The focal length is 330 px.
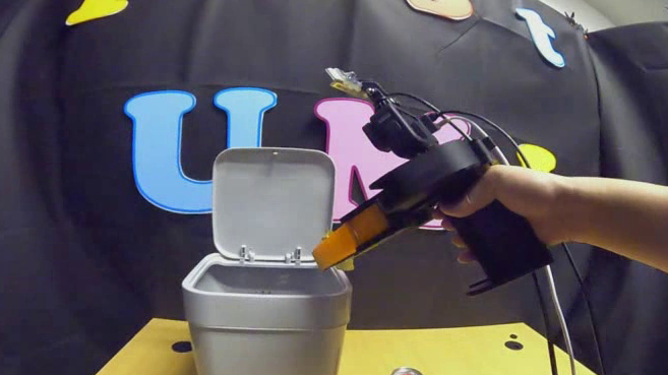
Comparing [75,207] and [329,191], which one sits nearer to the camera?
[329,191]

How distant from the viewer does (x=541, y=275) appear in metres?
0.762

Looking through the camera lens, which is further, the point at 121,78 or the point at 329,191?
the point at 121,78

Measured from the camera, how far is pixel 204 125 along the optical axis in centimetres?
62.4

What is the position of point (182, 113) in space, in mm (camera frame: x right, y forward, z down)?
(-302, 606, -189)

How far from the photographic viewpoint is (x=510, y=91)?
707 millimetres

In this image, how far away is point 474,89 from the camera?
700 mm

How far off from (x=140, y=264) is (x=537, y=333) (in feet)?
3.592

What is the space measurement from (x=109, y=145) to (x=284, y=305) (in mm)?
576

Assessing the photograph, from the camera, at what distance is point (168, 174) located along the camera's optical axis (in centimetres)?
61.4

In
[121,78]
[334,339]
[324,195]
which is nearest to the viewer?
[334,339]

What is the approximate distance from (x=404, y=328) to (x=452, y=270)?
218mm

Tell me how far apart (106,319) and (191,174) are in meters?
0.508

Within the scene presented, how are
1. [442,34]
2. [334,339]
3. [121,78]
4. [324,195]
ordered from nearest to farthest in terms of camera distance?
[334,339] → [324,195] → [121,78] → [442,34]

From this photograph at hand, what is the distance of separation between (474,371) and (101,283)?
0.925 m

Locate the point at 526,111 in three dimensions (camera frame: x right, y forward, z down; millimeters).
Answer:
(486, 713, -253)

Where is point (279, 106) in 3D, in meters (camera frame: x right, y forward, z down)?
(-0.109, 0.655, -0.197)

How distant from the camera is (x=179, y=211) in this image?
626 millimetres

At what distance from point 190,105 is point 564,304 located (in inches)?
47.04

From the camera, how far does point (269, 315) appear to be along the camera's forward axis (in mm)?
313

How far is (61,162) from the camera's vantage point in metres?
0.569

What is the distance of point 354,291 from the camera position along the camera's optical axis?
2.403 ft

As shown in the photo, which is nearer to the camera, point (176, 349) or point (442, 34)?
point (176, 349)
